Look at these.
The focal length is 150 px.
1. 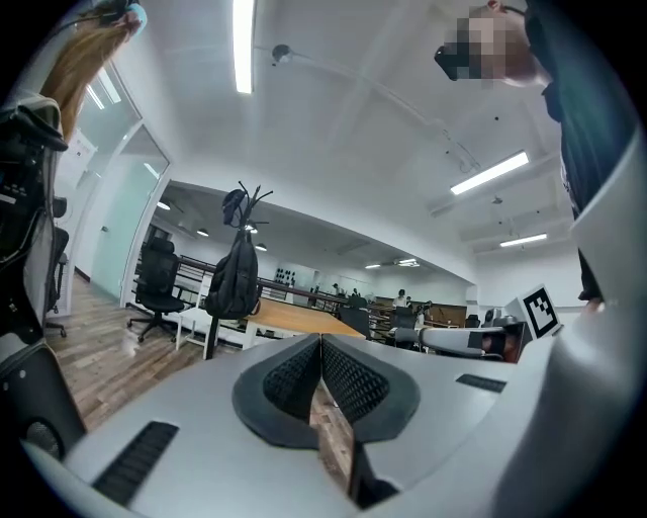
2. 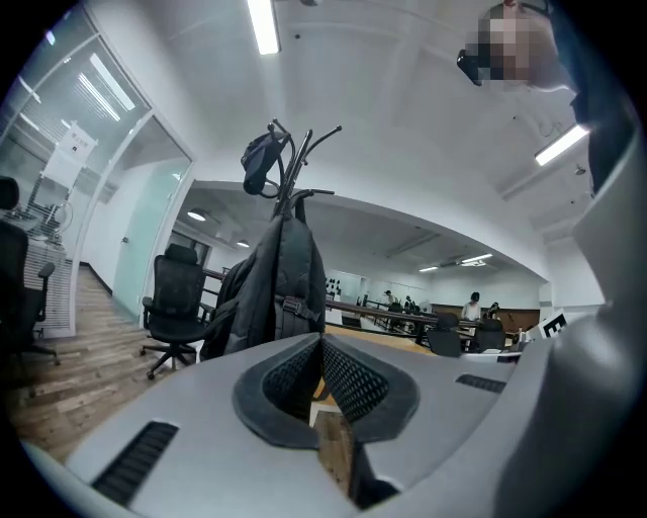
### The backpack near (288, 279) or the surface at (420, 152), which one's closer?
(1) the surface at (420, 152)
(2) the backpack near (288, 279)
(2)

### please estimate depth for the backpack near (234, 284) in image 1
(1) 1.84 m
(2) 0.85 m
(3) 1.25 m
(2)

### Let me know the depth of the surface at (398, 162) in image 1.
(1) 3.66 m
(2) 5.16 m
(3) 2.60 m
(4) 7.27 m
(3)

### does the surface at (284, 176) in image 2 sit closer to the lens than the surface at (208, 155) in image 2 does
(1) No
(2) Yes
(2)

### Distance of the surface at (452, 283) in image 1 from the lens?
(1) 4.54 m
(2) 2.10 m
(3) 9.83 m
(1)

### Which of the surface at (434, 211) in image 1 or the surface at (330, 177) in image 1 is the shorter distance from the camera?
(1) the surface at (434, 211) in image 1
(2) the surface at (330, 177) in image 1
(2)

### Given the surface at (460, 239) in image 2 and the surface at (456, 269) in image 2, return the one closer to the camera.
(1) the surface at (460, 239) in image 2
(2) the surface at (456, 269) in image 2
(1)

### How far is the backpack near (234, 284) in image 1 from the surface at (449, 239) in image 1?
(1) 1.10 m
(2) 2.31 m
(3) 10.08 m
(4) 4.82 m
(4)

